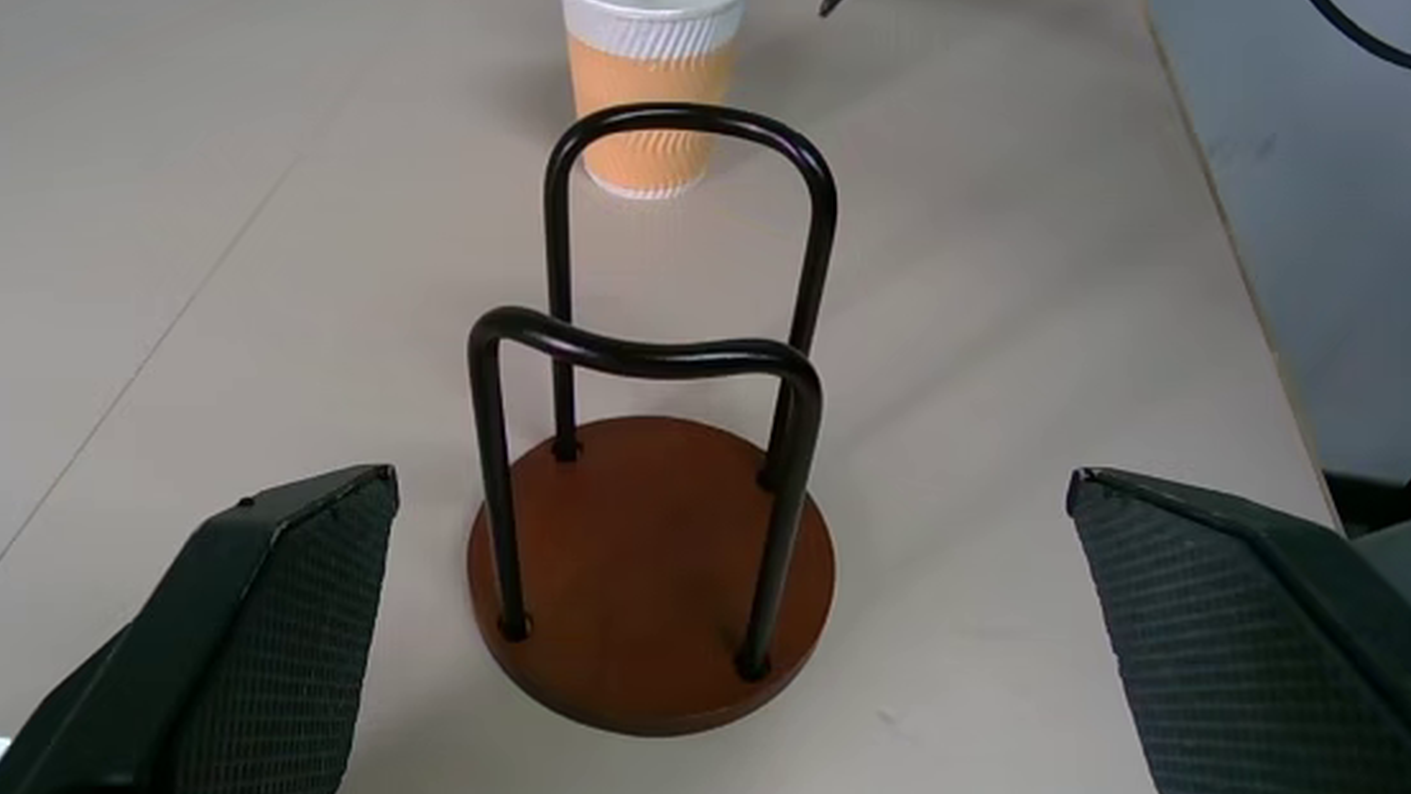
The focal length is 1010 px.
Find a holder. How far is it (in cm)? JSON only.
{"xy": [664, 547], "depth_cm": 27.8}
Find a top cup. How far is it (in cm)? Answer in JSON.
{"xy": [677, 54], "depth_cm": 37.5}
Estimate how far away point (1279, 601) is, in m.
0.07
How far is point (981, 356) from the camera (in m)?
0.35
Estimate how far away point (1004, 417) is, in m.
0.33
